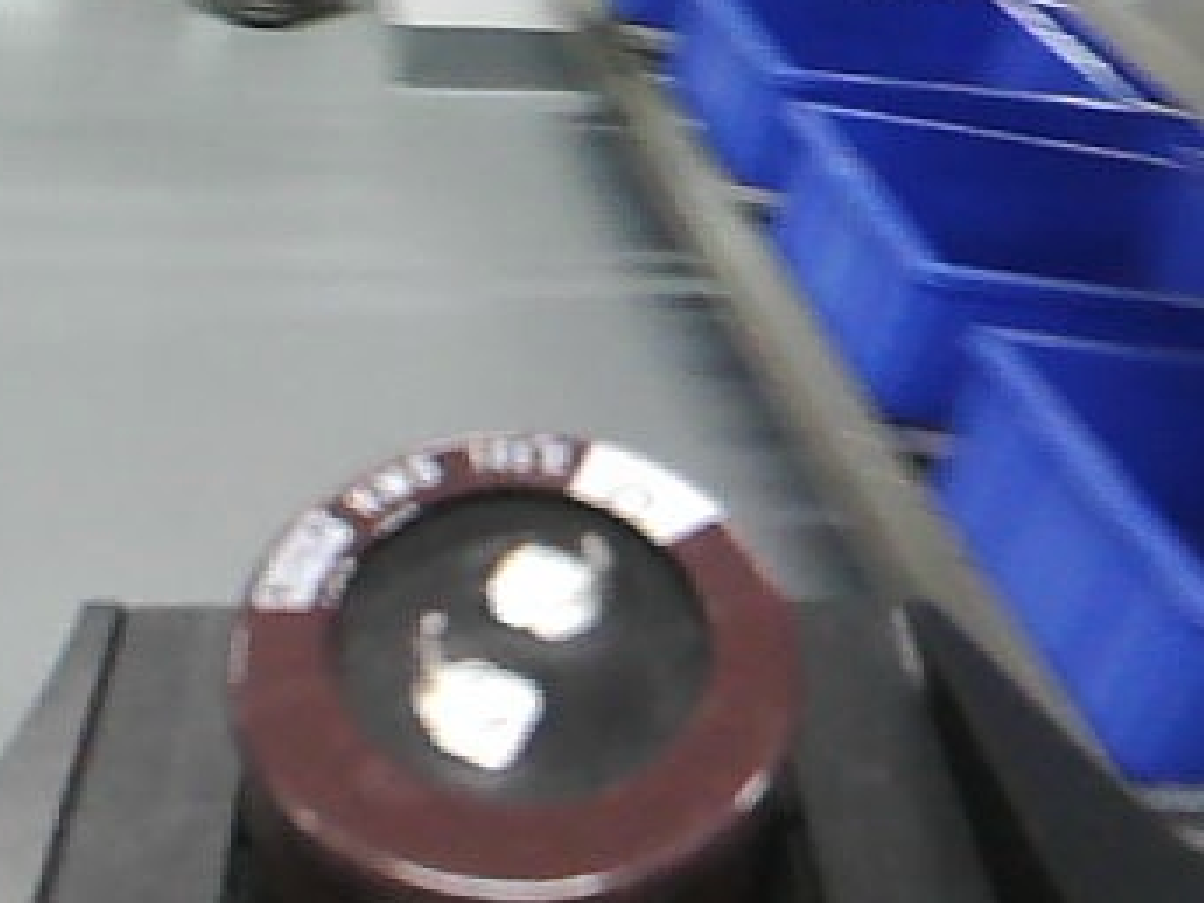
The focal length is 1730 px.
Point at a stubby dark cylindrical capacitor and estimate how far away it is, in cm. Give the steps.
Pixel: (519, 649)
Opposite edges: (250, 794), (771, 794)
Size in the image = 771 - 250 = 521 px
Real size ≈ 3.0 cm
Distance = focal length × real size / size in the image = 1730 × 3.0 / 521 = 10.0 cm
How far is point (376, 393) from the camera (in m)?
2.170
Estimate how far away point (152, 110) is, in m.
2.826
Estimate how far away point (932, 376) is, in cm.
163.9
